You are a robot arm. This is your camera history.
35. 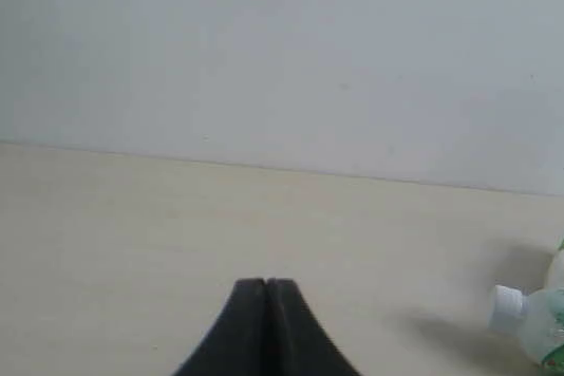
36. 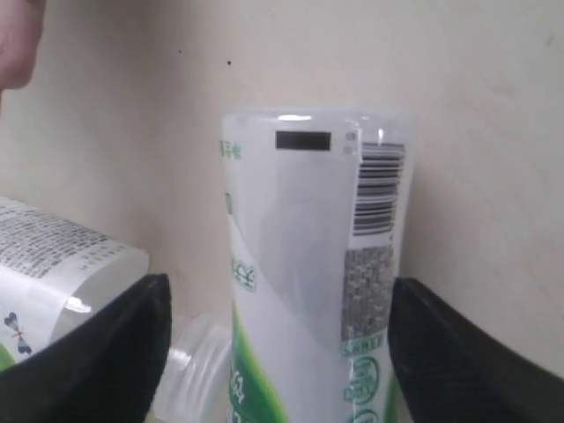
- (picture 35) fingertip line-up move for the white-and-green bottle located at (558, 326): Right 210 mm, down 161 mm.
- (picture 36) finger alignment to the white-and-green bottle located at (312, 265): Right 7 mm, up 10 mm.
